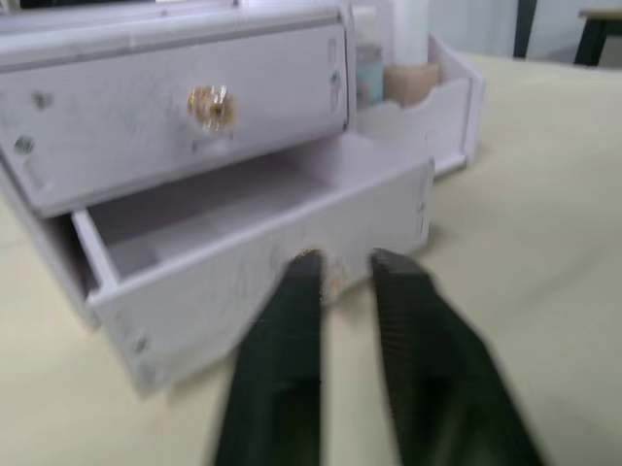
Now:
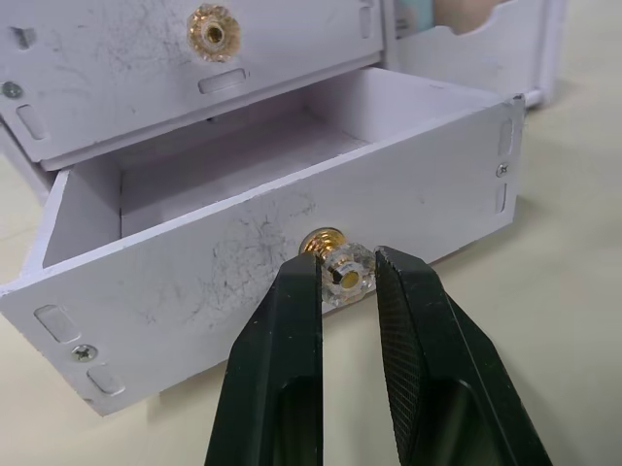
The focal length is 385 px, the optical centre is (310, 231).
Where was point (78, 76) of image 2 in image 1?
[87, 134]
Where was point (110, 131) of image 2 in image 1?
[110, 182]
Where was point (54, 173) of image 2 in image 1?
[51, 217]
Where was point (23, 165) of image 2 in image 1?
[22, 213]
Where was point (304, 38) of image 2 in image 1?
[284, 110]
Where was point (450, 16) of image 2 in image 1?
[397, 93]
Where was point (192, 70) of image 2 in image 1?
[188, 132]
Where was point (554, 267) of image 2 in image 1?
[476, 309]
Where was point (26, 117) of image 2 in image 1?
[33, 169]
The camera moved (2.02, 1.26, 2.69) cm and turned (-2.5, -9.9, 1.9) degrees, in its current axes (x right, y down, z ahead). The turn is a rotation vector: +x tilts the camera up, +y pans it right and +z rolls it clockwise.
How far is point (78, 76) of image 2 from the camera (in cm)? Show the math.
Match in image 1: (87, 134)
Lens distortion: small
Corrected for the turn = (87, 134) rotated by (2.5, 9.9, -1.9) degrees = (164, 130)
Disparity in x = 164 - 78 = 86 px
Pixels from centre = 164 - 310 = -146 px
Depth = (focal length * move right - pixels from centre * move ahead) / disparity = (385 * 2.02 - (-146) * 2.69) / 86 = (777.7 - (-392.74)) / 86 = 1170.44 / 86 = 13.6 cm
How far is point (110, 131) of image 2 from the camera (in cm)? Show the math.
Match in image 1: (110, 182)
Lens distortion: small
Corrected for the turn = (110, 182) rotated by (2.5, 9.9, -1.9) degrees = (186, 174)
Disparity in x = 186 - 110 = 76 px
Pixels from centre = 186 - 310 = -124 px
Depth = (focal length * move right - pixels from centre * move ahead) / disparity = (385 * 2.02 - (-124) * 2.69) / 76 = (777.7 - (-333.56)) / 76 = 1111.26 / 76 = 14.6 cm
